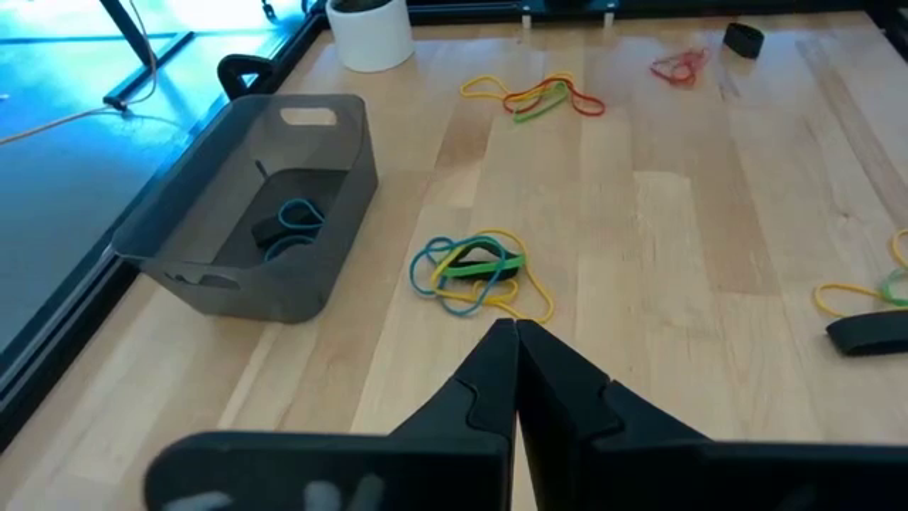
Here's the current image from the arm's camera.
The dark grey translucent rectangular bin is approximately 0.166 m in width.
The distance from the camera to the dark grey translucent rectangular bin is 0.461 m.
